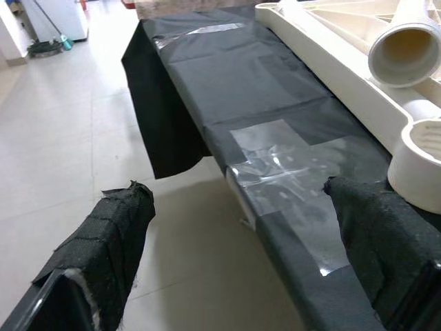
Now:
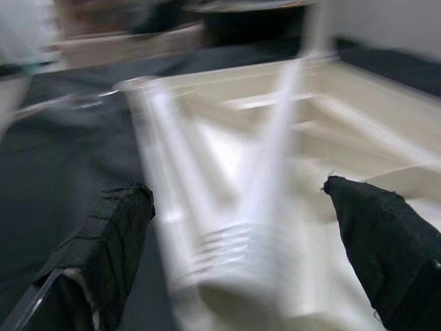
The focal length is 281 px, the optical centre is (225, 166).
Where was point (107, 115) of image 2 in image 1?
[253, 33]
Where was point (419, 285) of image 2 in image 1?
on the gripper
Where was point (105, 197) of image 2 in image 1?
on the gripper
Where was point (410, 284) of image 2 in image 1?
on the gripper
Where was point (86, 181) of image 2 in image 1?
[278, 66]
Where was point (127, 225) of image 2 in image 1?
on the gripper
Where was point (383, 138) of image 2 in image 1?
out of view
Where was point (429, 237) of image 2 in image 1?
on the gripper
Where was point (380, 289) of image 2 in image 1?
on the gripper
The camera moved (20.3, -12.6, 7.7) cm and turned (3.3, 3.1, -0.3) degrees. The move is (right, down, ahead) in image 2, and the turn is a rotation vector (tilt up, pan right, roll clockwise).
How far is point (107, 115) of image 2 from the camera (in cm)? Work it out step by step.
Match in image 1: (253, 33)
Lens distortion: small
With the camera's turn undone = (253, 33) rotated by (-3.3, -3.1, 0.3) degrees = (238, 53)
Shift in x = 238 − 107 = 131 px
Pixels from centre = 238 − 225 = 13 px
Depth = (focal length × move right − pixels from centre × move ahead) / shift = (281 × 20.3 − 13 × 7.7) / 131 = (5704.3 − 100.1) / 131 = 5604.2 / 131 = 42.8 cm
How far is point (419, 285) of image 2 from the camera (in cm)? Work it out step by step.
Match in image 1: it moves with the camera, so can't triangulate
Depth ≈ 6.1 cm
